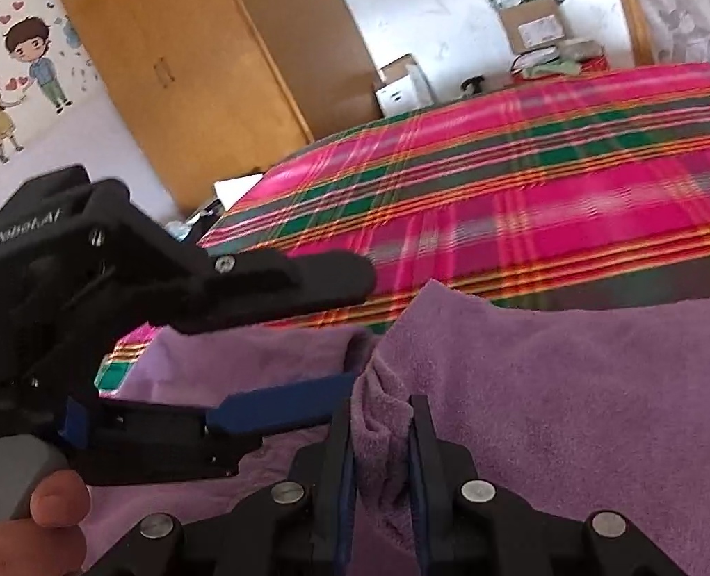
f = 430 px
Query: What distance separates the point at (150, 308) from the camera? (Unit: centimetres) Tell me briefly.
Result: Looks like 9.9 centimeters.
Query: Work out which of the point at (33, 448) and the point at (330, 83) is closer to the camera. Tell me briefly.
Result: The closer one is the point at (33, 448).
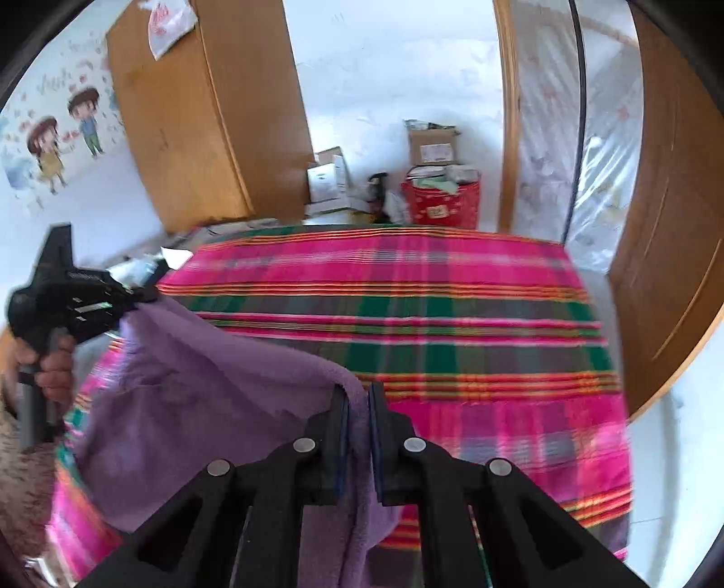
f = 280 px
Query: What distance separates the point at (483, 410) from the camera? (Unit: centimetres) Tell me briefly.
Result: Looks like 22.7 centimeters.
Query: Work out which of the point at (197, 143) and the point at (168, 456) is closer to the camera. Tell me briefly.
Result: The closer one is the point at (168, 456).
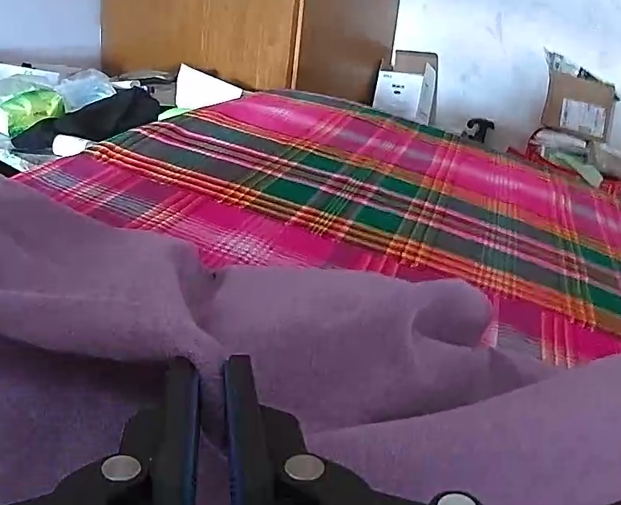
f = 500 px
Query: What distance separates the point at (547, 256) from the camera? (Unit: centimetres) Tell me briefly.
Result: Looks like 39.2 centimeters.
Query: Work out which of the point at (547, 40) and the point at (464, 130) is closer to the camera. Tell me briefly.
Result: The closer one is the point at (547, 40).
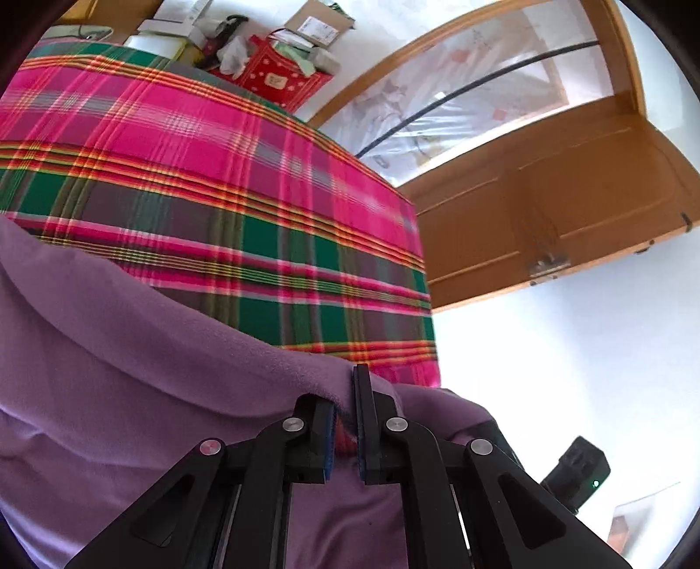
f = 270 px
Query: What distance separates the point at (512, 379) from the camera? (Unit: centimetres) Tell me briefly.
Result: Looks like 108.4 centimeters.
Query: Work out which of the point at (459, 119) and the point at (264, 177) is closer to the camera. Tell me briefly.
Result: The closer one is the point at (264, 177).
